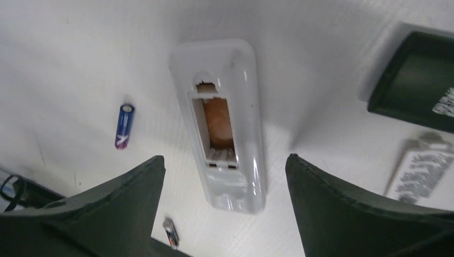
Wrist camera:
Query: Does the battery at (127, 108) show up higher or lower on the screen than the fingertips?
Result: Higher
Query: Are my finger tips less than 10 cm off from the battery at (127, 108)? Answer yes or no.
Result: Yes
